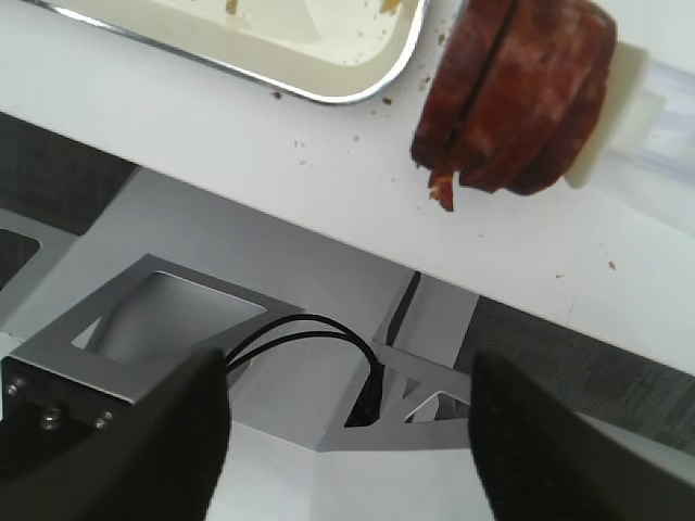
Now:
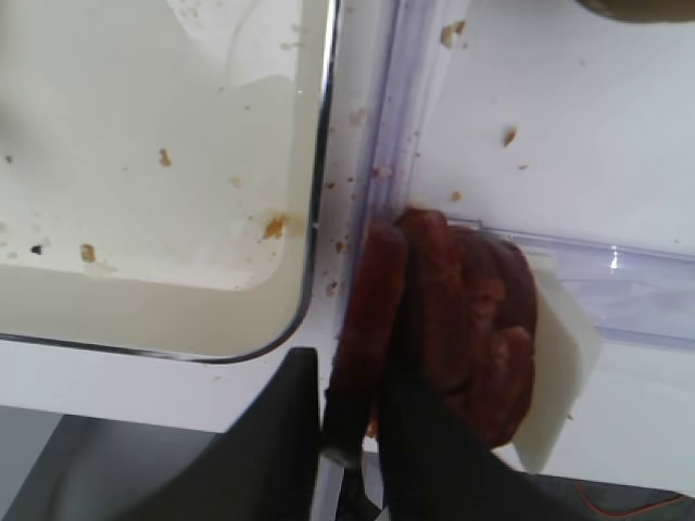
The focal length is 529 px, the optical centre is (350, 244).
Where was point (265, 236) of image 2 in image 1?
[382, 10]
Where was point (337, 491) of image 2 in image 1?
[359, 389]
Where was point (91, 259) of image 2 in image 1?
[233, 12]
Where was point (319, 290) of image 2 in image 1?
[413, 83]
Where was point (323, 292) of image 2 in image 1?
[415, 86]
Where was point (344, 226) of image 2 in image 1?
[451, 16]
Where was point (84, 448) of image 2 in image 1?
[144, 294]
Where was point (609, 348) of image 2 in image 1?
[666, 193]
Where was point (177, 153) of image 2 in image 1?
out of view
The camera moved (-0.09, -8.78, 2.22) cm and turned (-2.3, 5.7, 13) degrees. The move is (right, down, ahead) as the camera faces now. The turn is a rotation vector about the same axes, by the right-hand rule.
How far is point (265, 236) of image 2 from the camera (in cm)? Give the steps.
In image 1: (382, 10)
Lens distortion: small
Corrected for the turn = (382, 10) rotated by (2.3, -5.7, -13) degrees = (273, -12)
Disparity in y = -12 - 236 = -248 px
Pixels from centre = -12 - 244 = -256 px
Depth = (focal length × move down - pixels from centre × move ahead) / disparity = (529 × (-8.78) - (-256) × 2.22) / (-248) = (-4644.62 - (-568.32)) / (-248) = -4076.3 / (-248) = 16.4 cm
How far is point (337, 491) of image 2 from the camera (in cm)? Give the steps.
In image 1: (359, 389)
Lens distortion: small
Corrected for the turn = (359, 389) rotated by (2.3, -5.7, -13) degrees = (337, 367)
Disparity in y = 367 - 491 = -124 px
Pixels from centre = 367 - 244 = 123 px
Depth = (focal length × move down - pixels from centre × move ahead) / disparity = (529 × (-8.78) - 123 × 2.22) / (-124) = (-4644.62 - 273.06) / (-124) = -4917.68 / (-124) = 39.7 cm
